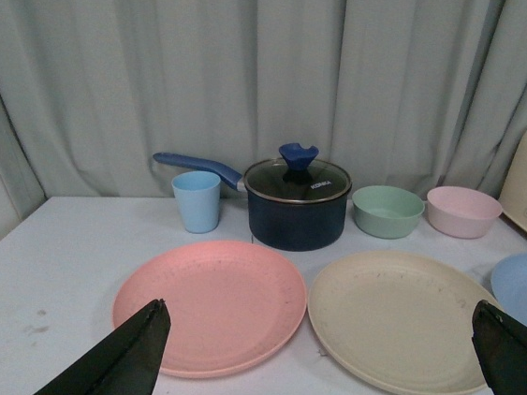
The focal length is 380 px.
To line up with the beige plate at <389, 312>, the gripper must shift right.
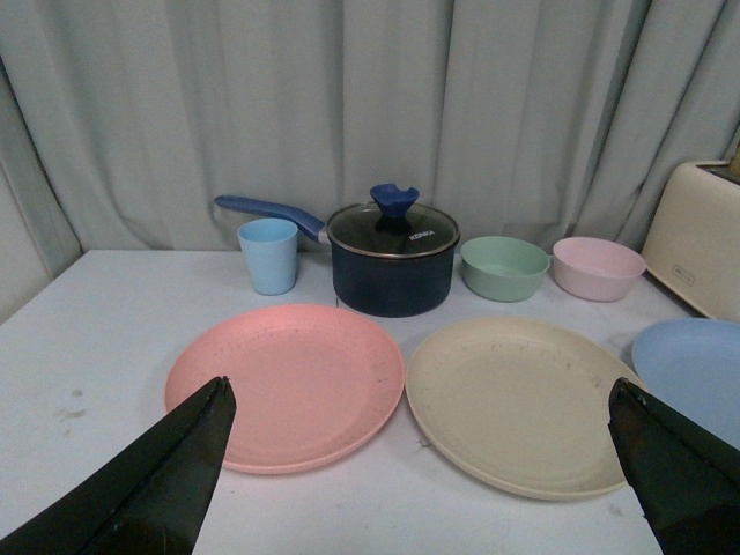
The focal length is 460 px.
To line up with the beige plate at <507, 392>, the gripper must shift right.
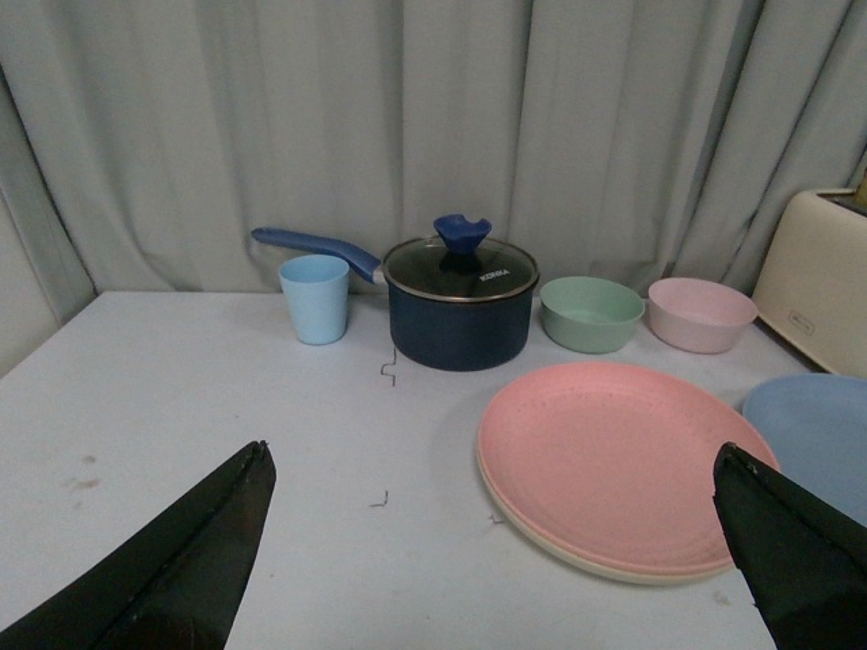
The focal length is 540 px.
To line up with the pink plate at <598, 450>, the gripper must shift right.
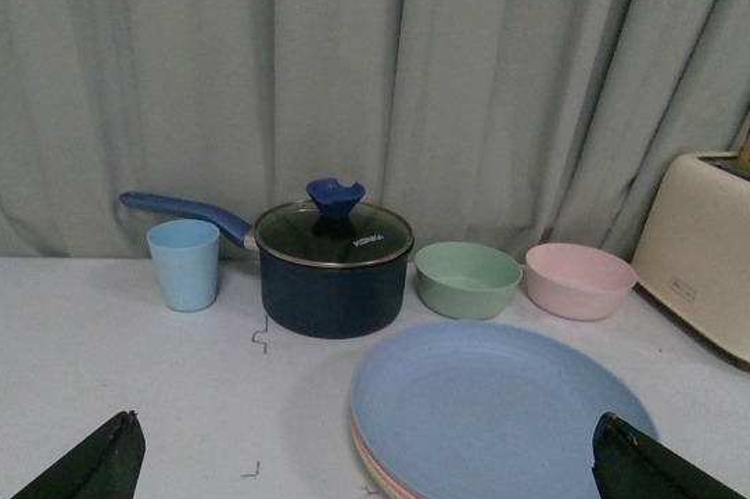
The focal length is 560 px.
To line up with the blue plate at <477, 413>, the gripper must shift right.
